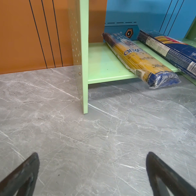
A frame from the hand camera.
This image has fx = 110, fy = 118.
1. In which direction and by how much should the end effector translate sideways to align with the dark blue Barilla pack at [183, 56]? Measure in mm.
right: 237 mm
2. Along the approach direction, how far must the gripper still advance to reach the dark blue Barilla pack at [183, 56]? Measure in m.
~0.233 m
